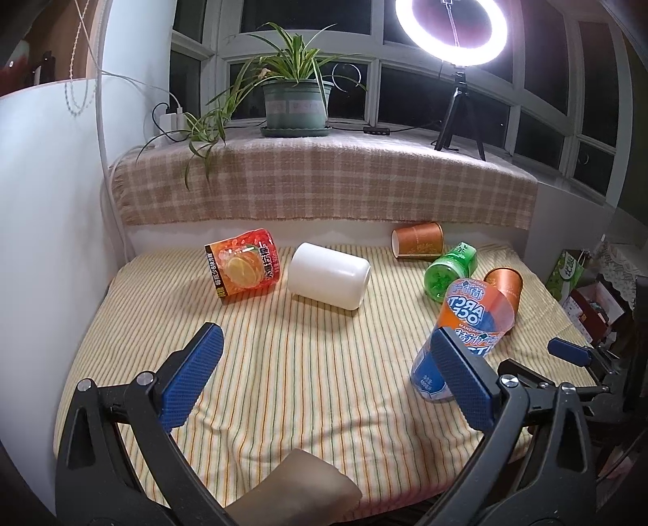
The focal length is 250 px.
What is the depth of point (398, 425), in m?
0.201
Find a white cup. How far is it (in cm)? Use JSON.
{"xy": [328, 276], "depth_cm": 31.0}
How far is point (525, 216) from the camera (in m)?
0.453
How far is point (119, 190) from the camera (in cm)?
35.8
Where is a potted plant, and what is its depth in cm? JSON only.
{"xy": [296, 101], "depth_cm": 40.7}
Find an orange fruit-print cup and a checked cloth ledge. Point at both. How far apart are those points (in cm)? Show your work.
Orange fruit-print cup: at (245, 271), depth ≈ 31.9 cm
Checked cloth ledge: at (324, 186), depth ≈ 40.8 cm
Difference across the image ≈ 17.3 cm
Depth difference = 40.8 − 31.9 = 8.9 cm
Straight-line distance = √(difference across the image² + depth difference²) = √(17.3² + 8.9²) = 19.5 cm
